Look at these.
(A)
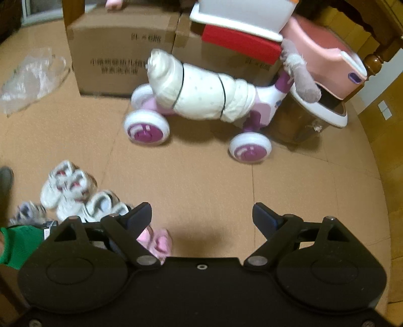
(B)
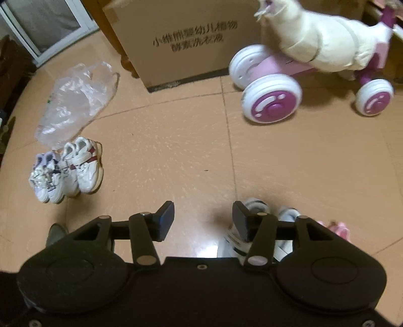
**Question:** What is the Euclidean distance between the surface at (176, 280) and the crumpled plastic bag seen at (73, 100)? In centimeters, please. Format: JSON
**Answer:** {"result_cm": 65.7}

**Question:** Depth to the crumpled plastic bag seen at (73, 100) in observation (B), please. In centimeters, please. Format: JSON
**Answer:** {"result_cm": 49.1}

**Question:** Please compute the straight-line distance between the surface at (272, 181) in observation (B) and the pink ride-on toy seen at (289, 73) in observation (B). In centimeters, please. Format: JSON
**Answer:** {"result_cm": 23.1}

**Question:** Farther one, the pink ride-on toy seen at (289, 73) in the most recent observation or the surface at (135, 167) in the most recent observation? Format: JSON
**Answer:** {"result": "surface at (135, 167) in the most recent observation"}

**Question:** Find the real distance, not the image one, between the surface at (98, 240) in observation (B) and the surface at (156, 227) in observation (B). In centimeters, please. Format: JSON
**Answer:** {"result_cm": 3.5}

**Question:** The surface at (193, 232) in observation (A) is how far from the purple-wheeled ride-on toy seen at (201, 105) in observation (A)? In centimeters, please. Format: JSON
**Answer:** {"result_cm": 34.2}

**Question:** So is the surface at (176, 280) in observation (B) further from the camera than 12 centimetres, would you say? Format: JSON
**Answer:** {"result": false}

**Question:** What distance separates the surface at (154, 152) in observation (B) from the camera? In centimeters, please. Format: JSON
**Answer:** {"result_cm": 44.8}

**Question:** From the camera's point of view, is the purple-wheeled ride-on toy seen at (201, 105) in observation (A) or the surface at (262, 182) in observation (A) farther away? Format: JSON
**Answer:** {"result": "surface at (262, 182) in observation (A)"}

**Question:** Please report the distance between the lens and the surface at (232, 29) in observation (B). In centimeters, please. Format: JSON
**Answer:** {"result_cm": 36.5}

